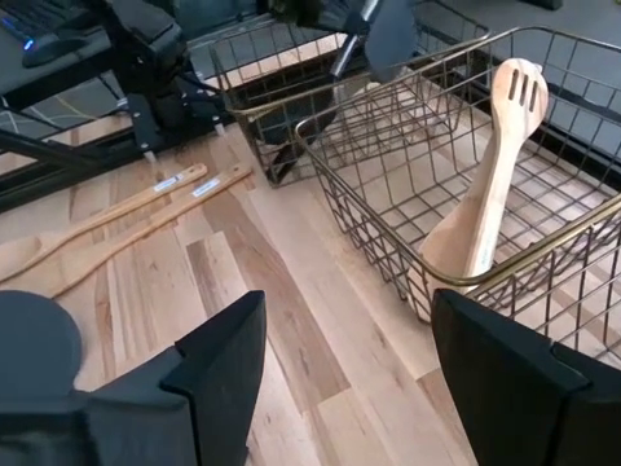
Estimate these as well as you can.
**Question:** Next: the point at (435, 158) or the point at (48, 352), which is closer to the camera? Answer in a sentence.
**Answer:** Of the point at (435, 158) and the point at (48, 352), the camera is closer to the point at (48, 352).

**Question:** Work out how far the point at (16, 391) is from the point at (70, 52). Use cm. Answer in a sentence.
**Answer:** The Euclidean distance from the point at (16, 391) to the point at (70, 52) measures 71 centimetres.

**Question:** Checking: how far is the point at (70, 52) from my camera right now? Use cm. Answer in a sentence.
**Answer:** The point at (70, 52) appears at a camera distance of 81 centimetres.

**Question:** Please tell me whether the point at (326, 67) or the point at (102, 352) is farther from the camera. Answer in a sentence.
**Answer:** Between the point at (326, 67) and the point at (102, 352), the one lying at greater depth is the point at (326, 67).

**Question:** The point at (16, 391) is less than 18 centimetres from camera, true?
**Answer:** no

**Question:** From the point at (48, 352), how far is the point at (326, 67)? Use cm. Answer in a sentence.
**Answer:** Between the point at (48, 352) and the point at (326, 67), the distance is 55 centimetres.

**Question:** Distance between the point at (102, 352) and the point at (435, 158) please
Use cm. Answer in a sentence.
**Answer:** The distance separating the point at (102, 352) and the point at (435, 158) is roughly 40 centimetres.

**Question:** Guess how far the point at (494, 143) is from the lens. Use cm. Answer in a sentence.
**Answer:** Looking through the camera, the point at (494, 143) is about 39 centimetres away.

